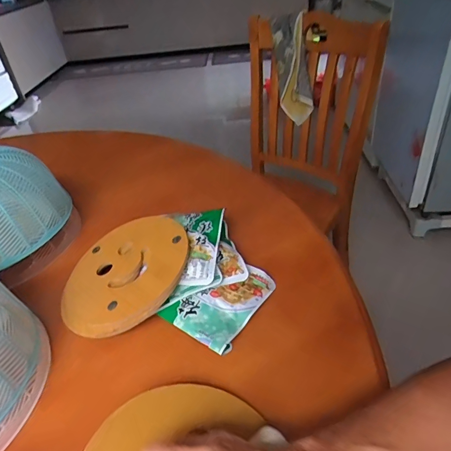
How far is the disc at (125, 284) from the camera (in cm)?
46.7
